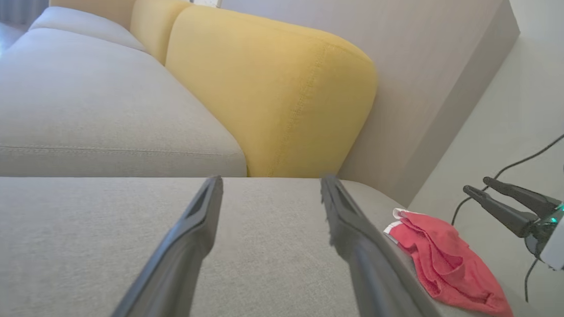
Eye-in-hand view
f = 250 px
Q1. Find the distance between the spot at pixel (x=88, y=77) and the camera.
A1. about 604 millimeters

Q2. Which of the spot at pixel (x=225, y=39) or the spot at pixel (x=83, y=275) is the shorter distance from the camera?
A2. the spot at pixel (x=83, y=275)

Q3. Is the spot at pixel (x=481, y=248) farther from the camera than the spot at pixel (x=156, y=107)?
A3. yes

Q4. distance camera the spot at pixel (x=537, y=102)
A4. about 672 millimeters

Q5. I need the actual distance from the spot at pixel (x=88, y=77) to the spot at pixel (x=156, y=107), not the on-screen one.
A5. about 205 millimeters

